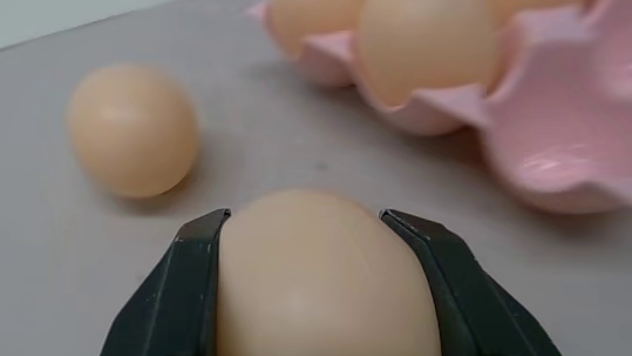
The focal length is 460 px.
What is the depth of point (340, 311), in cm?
6.5
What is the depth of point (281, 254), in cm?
7.2
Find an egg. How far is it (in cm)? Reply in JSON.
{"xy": [133, 118], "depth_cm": 12.4}
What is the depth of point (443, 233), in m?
0.084
